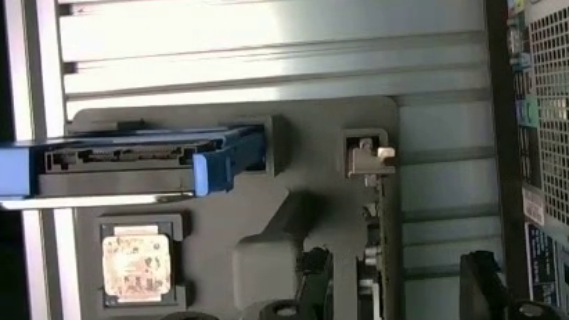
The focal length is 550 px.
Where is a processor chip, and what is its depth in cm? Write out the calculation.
Pixel: (136, 251)
Endpoints: (137, 226), (137, 302)
Size in pixels = 302 − 226 = 76 px
Real size ≈ 4.9 cm
Distance from the camera = focal length × real size ÷ size in pixels = 550 × 4.9 ÷ 76 = 35.5 cm
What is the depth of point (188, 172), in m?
0.218
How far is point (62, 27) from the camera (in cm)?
37.1
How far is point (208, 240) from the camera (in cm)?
36.7
